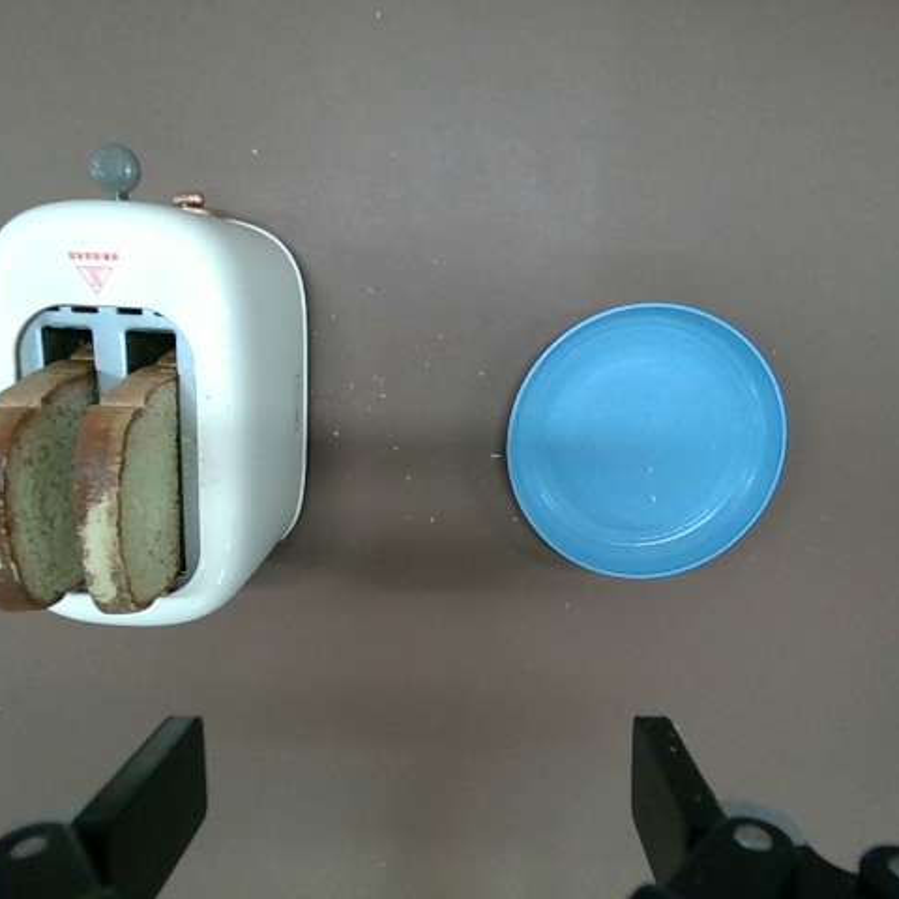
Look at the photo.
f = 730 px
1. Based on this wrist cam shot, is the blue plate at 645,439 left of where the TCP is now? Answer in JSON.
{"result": false}
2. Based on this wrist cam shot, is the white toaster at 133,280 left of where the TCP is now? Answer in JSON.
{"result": true}
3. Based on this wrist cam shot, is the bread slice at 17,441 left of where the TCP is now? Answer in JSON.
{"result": true}
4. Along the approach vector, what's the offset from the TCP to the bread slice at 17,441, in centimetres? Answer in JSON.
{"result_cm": 14.4}
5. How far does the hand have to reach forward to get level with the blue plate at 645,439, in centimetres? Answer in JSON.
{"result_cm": 37.2}
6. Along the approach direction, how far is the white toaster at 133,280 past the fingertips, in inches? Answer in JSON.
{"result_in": 7.7}
